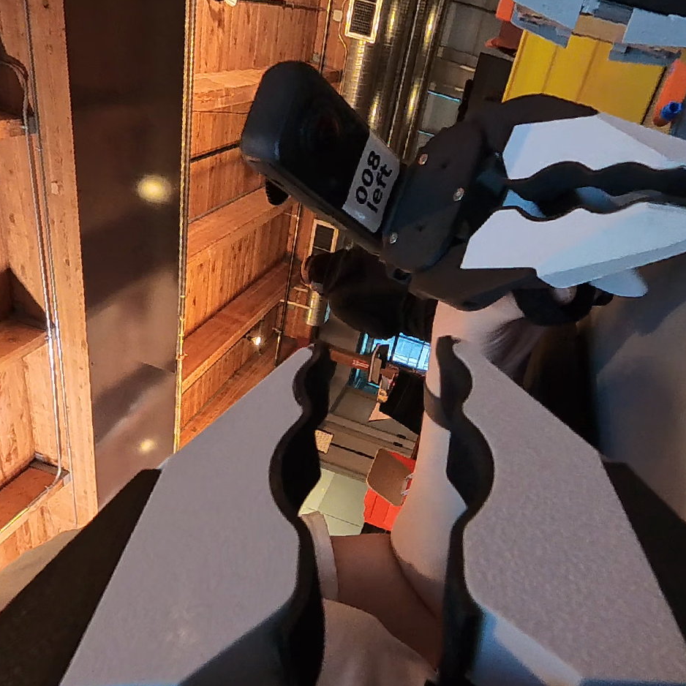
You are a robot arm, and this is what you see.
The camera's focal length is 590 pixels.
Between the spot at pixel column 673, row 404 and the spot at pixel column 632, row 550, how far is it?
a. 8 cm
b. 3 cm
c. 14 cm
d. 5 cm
c
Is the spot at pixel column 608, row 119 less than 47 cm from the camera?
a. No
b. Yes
b
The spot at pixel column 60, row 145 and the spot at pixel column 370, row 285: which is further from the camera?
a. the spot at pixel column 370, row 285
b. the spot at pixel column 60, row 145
b
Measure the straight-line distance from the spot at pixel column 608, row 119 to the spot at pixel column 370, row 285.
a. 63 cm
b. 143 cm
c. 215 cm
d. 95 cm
c
